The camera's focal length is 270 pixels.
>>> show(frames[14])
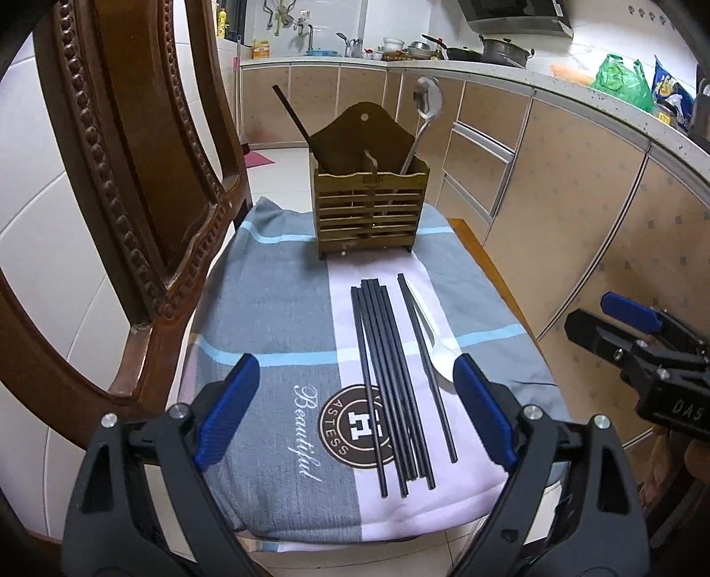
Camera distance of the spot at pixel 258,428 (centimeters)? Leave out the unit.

20.6

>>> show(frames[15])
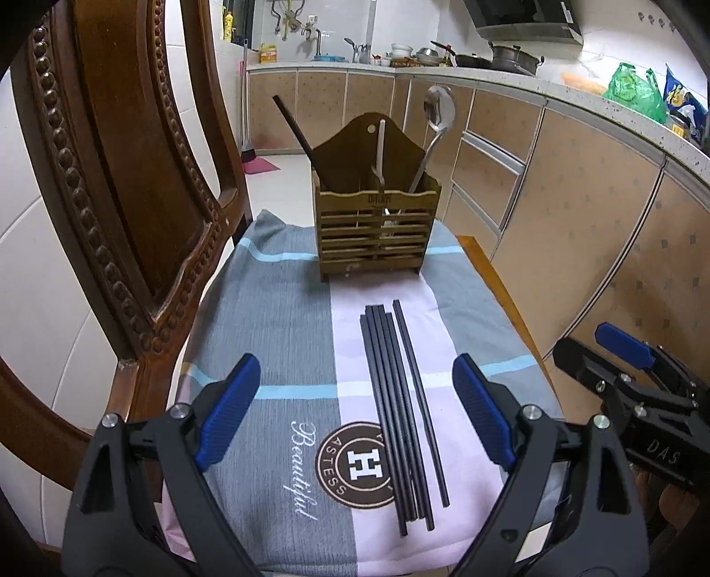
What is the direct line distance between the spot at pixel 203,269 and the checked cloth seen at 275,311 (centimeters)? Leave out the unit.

10.3

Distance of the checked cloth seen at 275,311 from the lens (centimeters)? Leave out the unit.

31.7

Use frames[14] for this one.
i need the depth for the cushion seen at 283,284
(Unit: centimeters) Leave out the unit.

34.1

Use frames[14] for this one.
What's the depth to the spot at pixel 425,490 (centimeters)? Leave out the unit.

17.1

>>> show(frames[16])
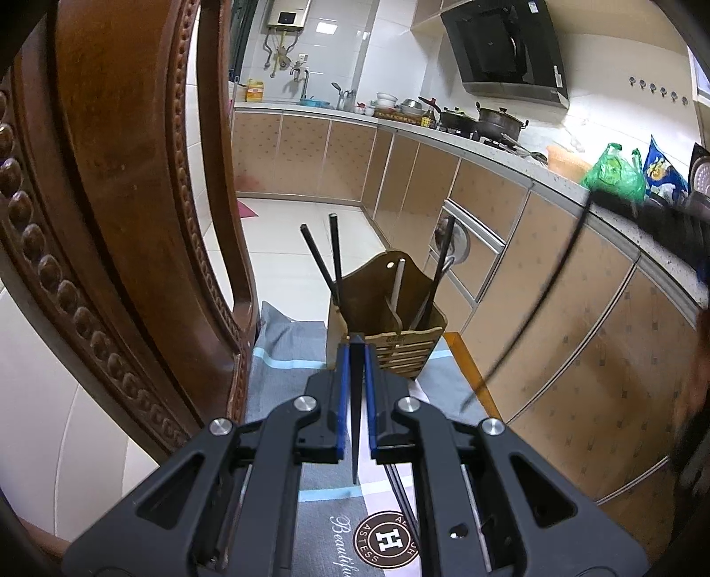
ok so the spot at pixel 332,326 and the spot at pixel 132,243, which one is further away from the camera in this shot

spot at pixel 332,326

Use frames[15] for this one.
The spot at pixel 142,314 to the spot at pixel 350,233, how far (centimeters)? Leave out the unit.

23.2

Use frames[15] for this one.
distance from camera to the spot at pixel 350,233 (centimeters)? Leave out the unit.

31.2

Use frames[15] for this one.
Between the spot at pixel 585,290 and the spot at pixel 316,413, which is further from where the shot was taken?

spot at pixel 585,290

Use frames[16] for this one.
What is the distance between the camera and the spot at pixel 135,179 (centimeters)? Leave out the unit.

11.1

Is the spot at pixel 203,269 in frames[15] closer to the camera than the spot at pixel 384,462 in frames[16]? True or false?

false

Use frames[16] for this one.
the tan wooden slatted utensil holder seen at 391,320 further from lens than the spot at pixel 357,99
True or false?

false

